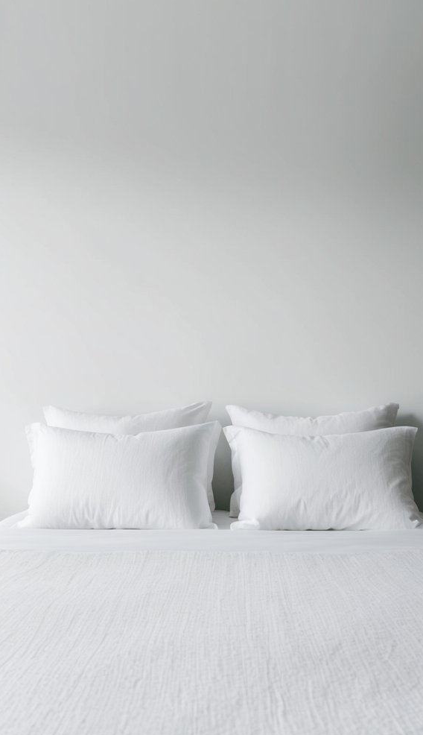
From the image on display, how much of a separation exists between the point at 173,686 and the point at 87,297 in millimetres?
1922

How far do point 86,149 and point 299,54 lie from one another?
3.11ft

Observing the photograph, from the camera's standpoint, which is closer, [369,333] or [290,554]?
[290,554]

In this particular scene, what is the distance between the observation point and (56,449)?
2.58m

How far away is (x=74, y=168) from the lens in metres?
2.94

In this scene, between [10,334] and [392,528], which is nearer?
[392,528]

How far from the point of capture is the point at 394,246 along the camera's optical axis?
9.61 feet

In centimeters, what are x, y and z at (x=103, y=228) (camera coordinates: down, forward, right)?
(-57, 294, -44)

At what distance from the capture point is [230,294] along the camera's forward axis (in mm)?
2937

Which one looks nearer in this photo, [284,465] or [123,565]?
[123,565]

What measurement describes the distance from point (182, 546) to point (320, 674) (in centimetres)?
96

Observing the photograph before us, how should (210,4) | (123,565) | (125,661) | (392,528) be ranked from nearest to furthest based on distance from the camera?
(125,661)
(123,565)
(392,528)
(210,4)

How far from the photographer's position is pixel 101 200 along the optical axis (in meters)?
2.94

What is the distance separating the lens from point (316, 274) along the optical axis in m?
2.93

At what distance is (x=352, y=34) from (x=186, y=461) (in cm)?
185

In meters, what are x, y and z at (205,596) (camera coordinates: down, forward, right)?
(0.55, 1.76, -0.01)

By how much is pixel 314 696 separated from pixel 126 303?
1.96 m

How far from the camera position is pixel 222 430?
2.94 meters

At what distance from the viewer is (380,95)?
292 centimetres

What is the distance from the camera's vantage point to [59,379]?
2949 millimetres

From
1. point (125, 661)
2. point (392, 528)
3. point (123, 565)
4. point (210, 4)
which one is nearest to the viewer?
point (125, 661)

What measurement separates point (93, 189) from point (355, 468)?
1.51 m

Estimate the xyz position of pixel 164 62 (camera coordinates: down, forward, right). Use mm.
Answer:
(-1242, 2926, -193)
